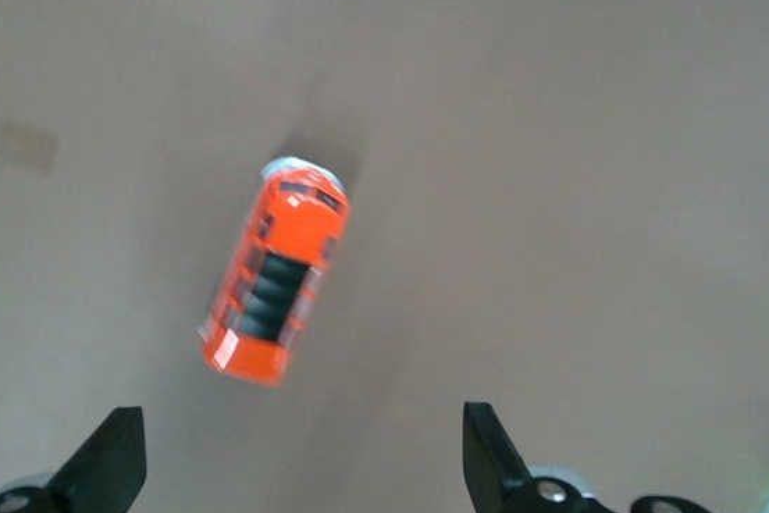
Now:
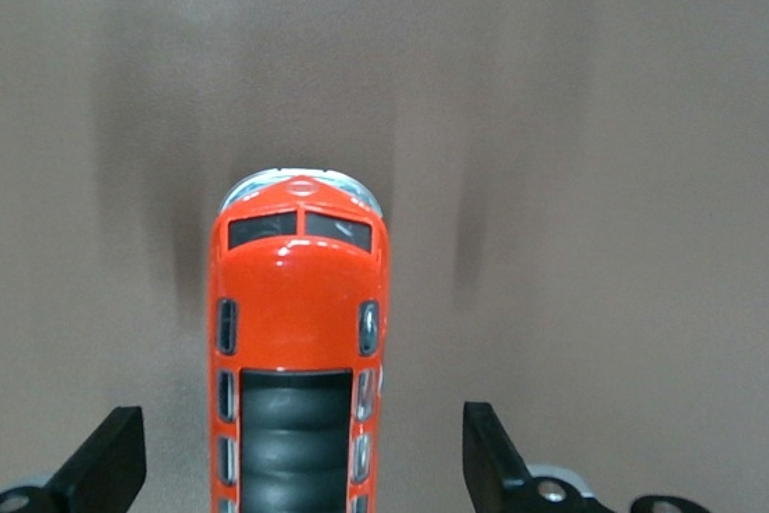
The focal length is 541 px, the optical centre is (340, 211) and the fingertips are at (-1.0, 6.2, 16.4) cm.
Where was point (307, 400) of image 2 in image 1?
[289, 269]
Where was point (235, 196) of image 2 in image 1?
[280, 168]
